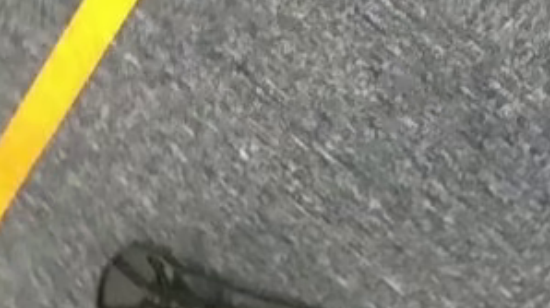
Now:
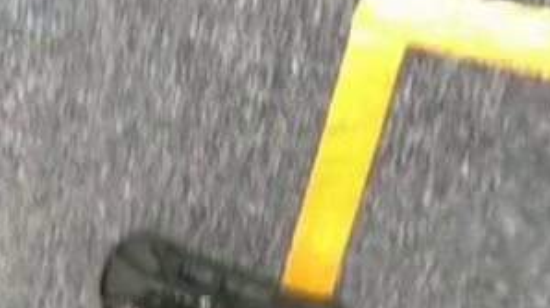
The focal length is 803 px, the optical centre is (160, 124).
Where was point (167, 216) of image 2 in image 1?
[165, 221]
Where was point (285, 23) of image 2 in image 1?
[288, 29]
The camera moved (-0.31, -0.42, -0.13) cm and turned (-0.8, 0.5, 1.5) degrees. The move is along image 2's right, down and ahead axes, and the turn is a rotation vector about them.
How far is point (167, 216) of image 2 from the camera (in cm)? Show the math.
In image 1: (165, 221)
Lens distortion: small
With the camera's turn undone = (165, 221) rotated by (0.8, -0.5, -1.5) degrees = (160, 210)
Parallax in x = 160 - 167 = -7 px, too small to triangulate
Estimated depth ~ 45.9 cm
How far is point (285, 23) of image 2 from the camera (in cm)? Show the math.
In image 1: (288, 29)
Lens distortion: small
With the camera's turn undone = (288, 29) rotated by (0.8, -0.5, -1.5) degrees = (278, 15)
Parallax in y = 15 - 23 = -8 px, too small to triangulate
Estimated depth ~ 41.8 cm
